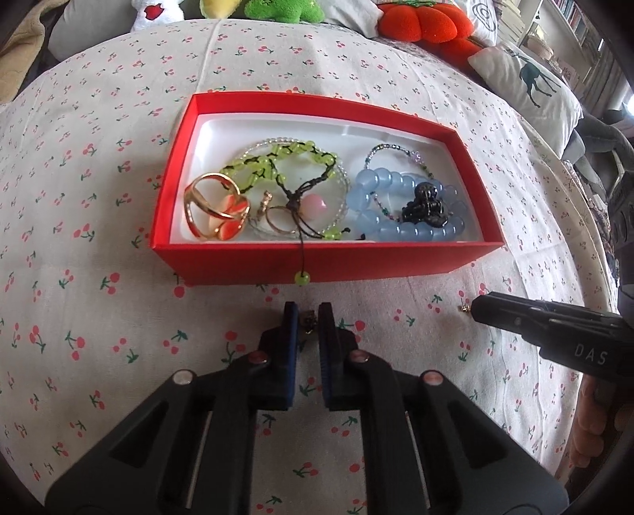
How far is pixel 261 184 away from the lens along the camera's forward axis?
4.18 inches

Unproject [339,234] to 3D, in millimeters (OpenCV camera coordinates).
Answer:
(15, -7, 109)

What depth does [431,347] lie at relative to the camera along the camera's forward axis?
0.12m

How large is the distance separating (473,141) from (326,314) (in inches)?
13.36

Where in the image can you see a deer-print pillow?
[530, 79]

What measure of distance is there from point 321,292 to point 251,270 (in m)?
0.05

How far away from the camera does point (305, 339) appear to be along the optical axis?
0.12 m

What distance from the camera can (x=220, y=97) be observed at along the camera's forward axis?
0.11 meters

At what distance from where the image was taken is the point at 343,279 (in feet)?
0.44

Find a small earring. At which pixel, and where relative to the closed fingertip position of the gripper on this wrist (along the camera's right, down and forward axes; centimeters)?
(308,317), offset (0.1, 0.0, -0.8)

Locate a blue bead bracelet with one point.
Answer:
(407, 210)

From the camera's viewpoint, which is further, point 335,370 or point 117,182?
point 117,182

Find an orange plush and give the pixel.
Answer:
(424,23)

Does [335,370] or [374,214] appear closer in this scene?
[335,370]

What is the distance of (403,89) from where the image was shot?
254 mm

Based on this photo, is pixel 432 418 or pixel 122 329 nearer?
pixel 432 418

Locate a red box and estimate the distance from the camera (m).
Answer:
[324,263], 0.104 m

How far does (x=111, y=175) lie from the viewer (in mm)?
126

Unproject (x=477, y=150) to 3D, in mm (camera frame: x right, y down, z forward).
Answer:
(238, -138, 257)

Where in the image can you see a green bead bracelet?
[277,166]

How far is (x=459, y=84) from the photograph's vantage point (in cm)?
30.5

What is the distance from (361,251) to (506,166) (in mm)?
354
